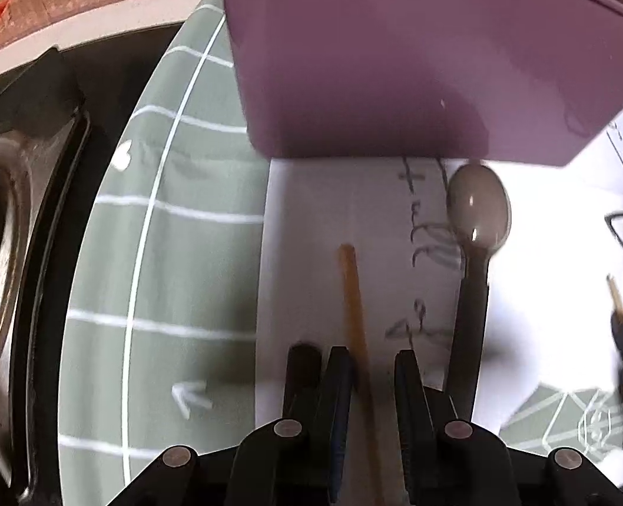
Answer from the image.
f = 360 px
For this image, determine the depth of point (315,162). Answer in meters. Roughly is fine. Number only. 0.16
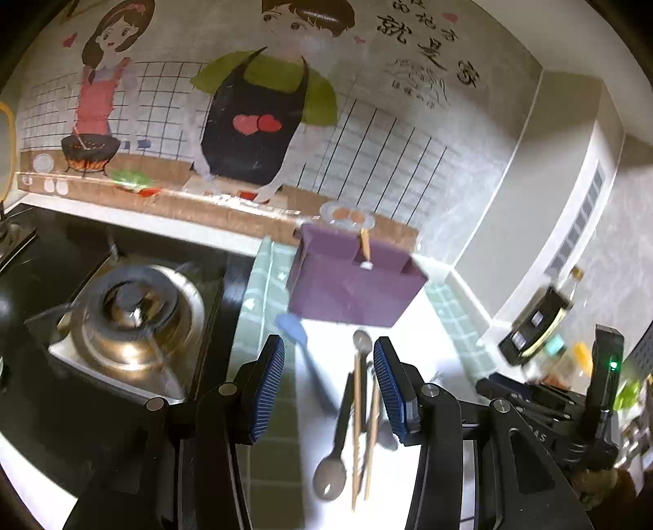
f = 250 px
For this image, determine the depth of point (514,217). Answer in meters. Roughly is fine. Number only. 0.42
